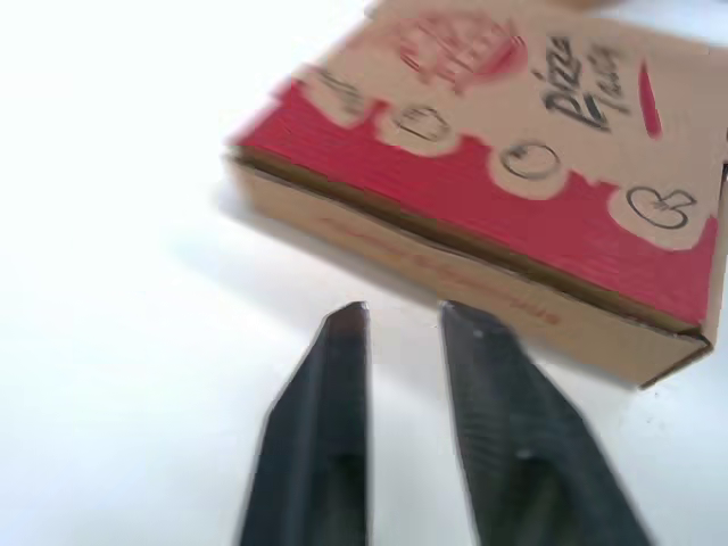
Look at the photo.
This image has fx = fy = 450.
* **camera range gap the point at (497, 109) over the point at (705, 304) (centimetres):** 6
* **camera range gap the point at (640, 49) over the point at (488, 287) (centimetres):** 6
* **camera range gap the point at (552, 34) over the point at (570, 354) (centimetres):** 6
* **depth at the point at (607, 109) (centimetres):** 19
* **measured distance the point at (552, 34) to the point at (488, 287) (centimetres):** 15
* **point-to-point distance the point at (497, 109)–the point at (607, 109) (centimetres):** 5
